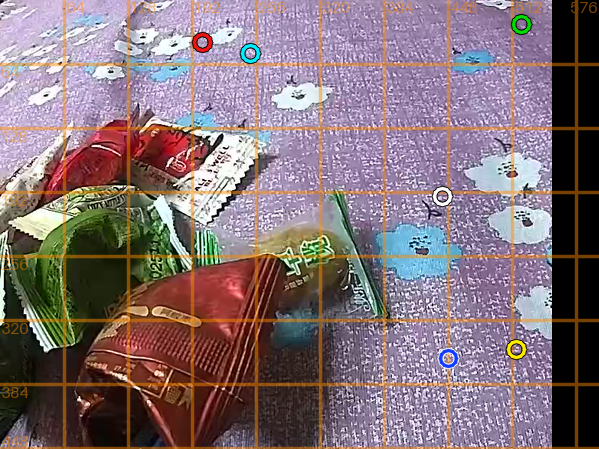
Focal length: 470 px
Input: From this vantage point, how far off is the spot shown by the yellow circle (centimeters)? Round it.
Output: 11cm.
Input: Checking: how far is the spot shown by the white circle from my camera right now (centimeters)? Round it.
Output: 15cm.
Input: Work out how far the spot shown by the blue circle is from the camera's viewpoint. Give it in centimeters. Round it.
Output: 11cm.
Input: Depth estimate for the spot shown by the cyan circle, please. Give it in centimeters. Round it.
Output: 26cm.
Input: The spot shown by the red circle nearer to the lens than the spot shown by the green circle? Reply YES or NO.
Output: NO.
